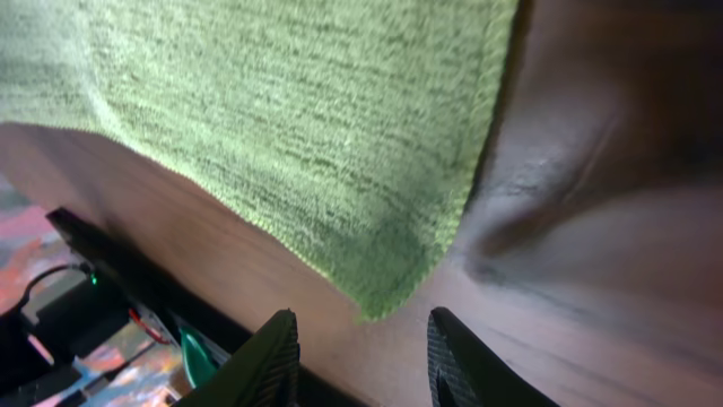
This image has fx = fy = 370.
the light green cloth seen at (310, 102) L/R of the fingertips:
Left
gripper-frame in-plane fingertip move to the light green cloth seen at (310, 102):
Left 1.2 centimeters, up 5.5 centimeters
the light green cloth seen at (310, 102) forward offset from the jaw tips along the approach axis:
2.6 centimeters
